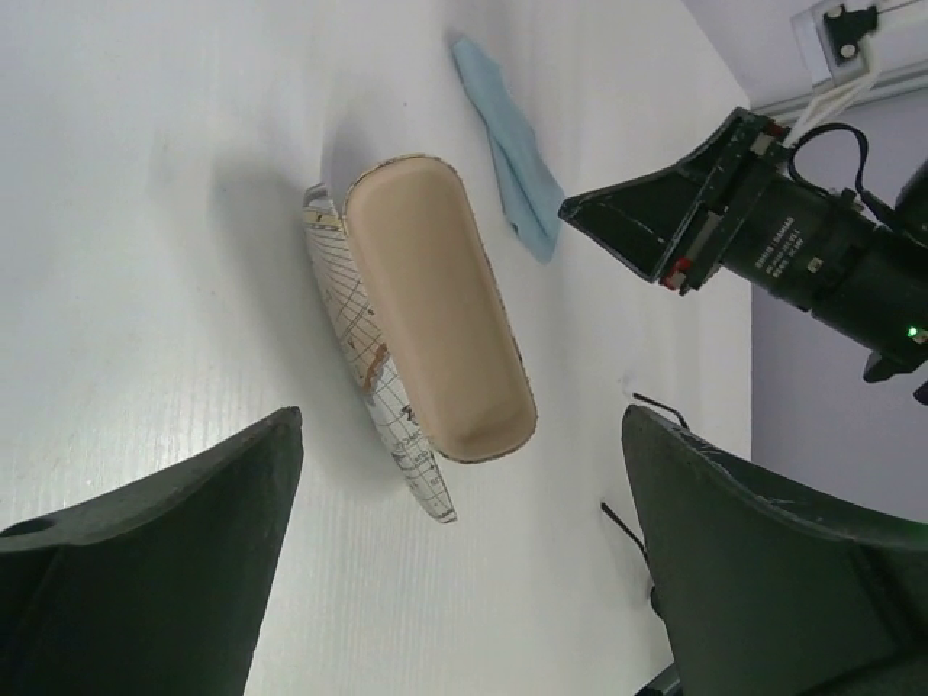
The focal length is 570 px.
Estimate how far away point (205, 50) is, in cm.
22.1
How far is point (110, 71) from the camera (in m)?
0.196
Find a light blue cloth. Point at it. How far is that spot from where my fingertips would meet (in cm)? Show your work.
Where the fingertips would meet: at (461, 413), depth ≈ 14.9 cm
Light blue cloth: at (529, 192), depth ≈ 37.9 cm
Ahead = object depth − fingertip depth = 37.9 − 14.9 = 23.0 cm
Right of the fingertips ≈ 4.3 cm
Down from the fingertips ≈ -12.1 cm
Total distance = √(ahead² + right² + down²) = √(23.0² + 4.3² + (-12.1)²) = 26.3 cm
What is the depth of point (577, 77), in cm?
43.8
